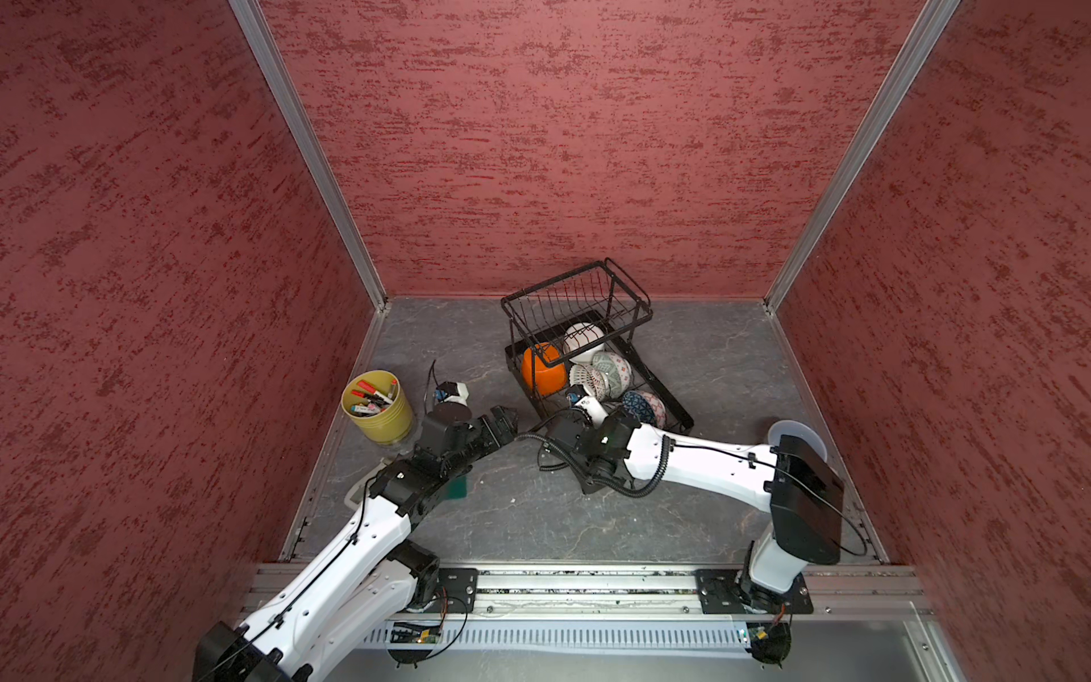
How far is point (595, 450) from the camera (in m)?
0.573
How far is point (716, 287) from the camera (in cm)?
124.4
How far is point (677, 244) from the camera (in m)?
1.119
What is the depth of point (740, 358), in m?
1.108
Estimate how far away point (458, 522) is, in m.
0.836
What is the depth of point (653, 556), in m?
0.796
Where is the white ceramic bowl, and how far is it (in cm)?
(584, 340), 81.3 cm
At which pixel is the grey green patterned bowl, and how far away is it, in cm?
(617, 371), 93.5 cm
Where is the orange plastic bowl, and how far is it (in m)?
(543, 370), 0.951 m
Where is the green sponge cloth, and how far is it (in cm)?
(458, 487), 87.9 cm
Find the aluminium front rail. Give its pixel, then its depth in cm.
(611, 592), 76.2 cm
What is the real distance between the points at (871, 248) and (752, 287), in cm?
36.9
